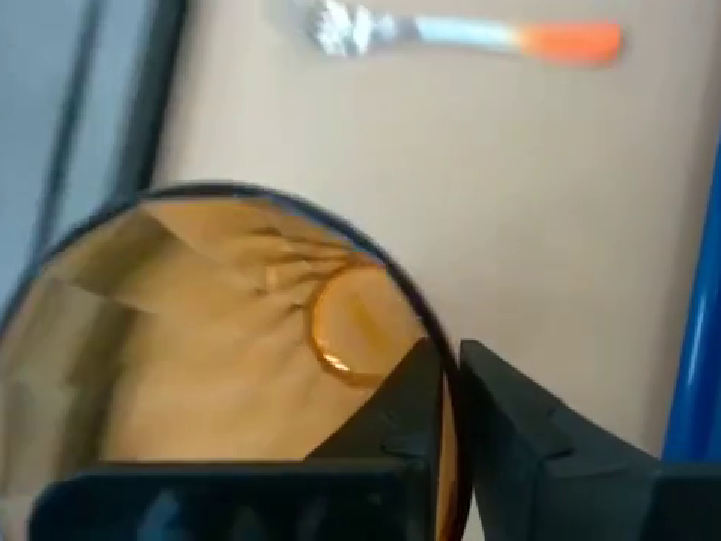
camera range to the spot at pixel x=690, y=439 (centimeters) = 22.1
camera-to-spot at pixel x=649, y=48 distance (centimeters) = 26.4
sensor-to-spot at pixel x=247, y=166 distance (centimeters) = 34.4
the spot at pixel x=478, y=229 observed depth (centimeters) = 28.1
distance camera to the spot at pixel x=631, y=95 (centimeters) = 26.3
